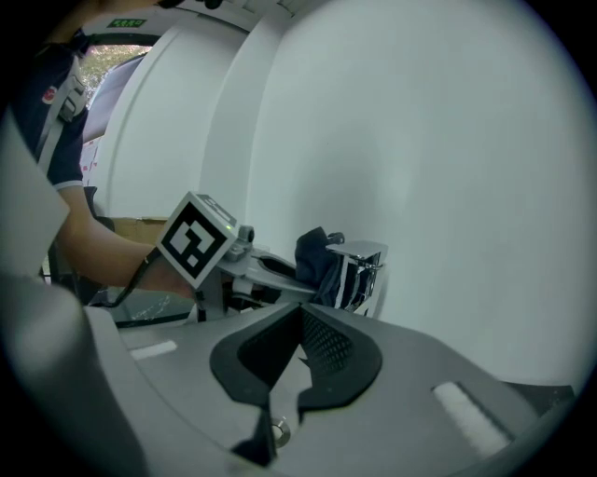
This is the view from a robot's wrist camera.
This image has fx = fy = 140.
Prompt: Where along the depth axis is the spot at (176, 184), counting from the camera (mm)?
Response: 595 mm

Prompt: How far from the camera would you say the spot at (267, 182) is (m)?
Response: 0.466 m

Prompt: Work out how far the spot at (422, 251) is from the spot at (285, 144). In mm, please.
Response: 442 mm

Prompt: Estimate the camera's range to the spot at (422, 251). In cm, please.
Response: 17.3 cm

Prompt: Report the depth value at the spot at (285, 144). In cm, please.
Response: 39.6 cm

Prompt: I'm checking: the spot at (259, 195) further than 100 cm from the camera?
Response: no

